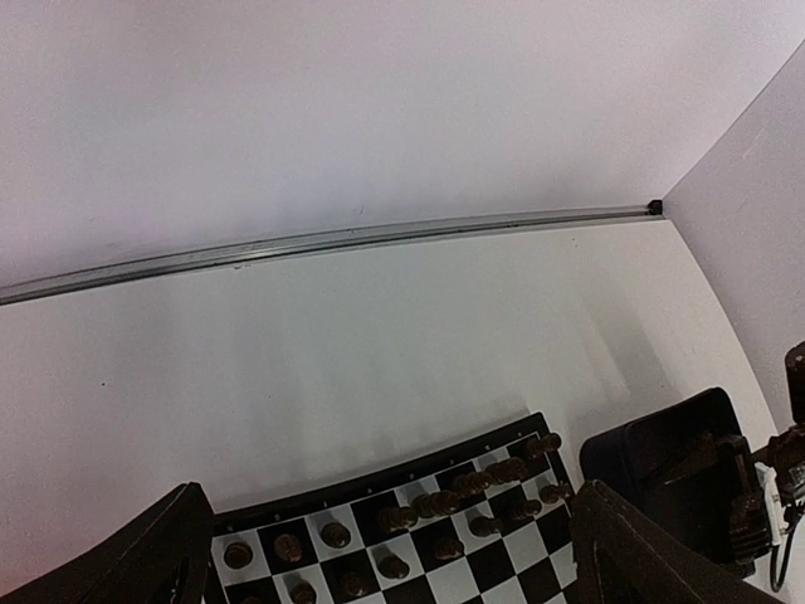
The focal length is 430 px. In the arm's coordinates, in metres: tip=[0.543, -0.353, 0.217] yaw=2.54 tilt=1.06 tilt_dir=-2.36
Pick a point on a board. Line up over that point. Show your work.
Board: at (516, 565)
Where the gripper would land: (303, 532)
Offset right in the picture ≈ 0.152 m
Offset up in the picture ≈ -0.028 m
Picture right, in the arm's axes = (cos(yaw), sin(yaw)) = (cos(2.54), sin(2.54)) = (-0.824, 0.566)
Picture up, in the arm's axes = (-sin(yaw), cos(yaw)) = (-0.566, -0.824)
Move = offset right × picture right + offset up × picture up = 0.152 × (-0.824, 0.566) + (-0.028) × (-0.566, -0.824) = (-0.109, 0.109) m
Goal = tip + move = (0.543, -0.353) + (-0.109, 0.109) = (0.434, -0.244) m
Distance to move = √((-0.109)² + 0.109²) = 0.154 m
Already lined up (within 0.02 m)? 0.154 ≥ 0.02, so no
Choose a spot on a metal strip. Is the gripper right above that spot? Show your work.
Metal strip: at (454, 227)
Where the gripper would land: (303, 532)
Offset right in the picture ≈ 0.134 m
Offset up in the picture ≈ 0.302 m
Picture right, in the arm's axes = (cos(yaw), sin(yaw)) = (cos(2.54), sin(2.54)) = (-0.824, 0.566)
Picture up, in the arm's axes = (-sin(yaw), cos(yaw)) = (-0.566, -0.824)
Move = offset right × picture right + offset up × picture up = 0.134 × (-0.824, 0.566) + 0.302 × (-0.566, -0.824) = (-0.281, -0.173) m
Goal = tip + move = (0.543, -0.353) + (-0.281, -0.173) = (0.262, -0.526) m
Distance to move = √((-0.281)² + (-0.173)²) = 0.330 m
Lined up (within 0.02 m)? 0.330 ≥ 0.02, so no
